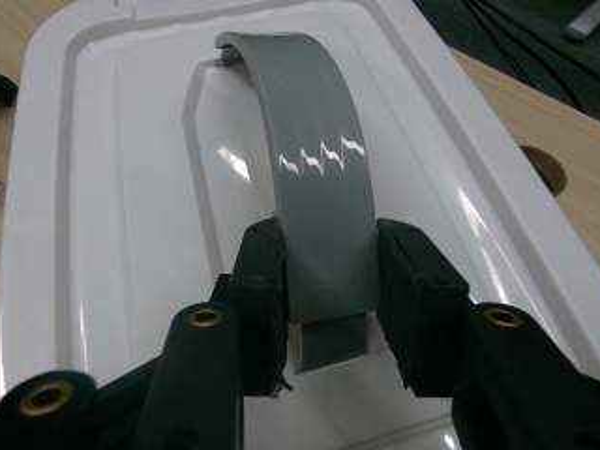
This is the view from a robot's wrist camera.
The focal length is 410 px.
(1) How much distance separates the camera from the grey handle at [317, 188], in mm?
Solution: 97 millimeters.
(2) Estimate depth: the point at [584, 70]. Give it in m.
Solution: 1.294 meters.
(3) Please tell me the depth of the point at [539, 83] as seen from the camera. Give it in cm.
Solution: 126.6 centimeters.
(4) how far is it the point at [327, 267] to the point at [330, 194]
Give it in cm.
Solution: 1.7 centimeters.
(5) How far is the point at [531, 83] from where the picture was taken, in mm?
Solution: 1266 millimeters.
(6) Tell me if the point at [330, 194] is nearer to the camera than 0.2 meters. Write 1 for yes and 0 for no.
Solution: 1
